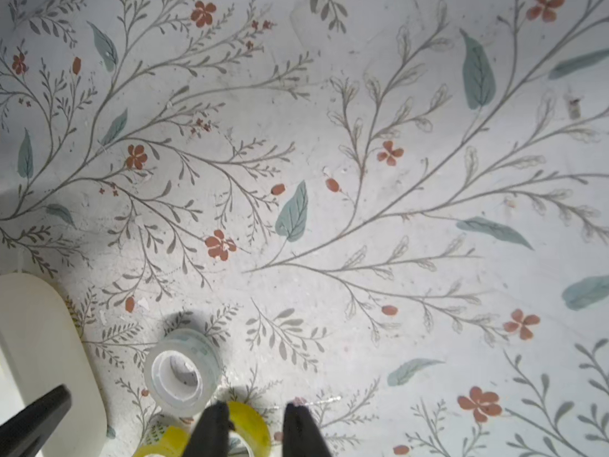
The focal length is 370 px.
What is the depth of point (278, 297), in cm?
22.5
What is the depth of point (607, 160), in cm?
16.9
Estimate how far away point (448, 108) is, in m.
0.185
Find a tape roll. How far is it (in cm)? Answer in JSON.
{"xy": [181, 372], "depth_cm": 25.1}
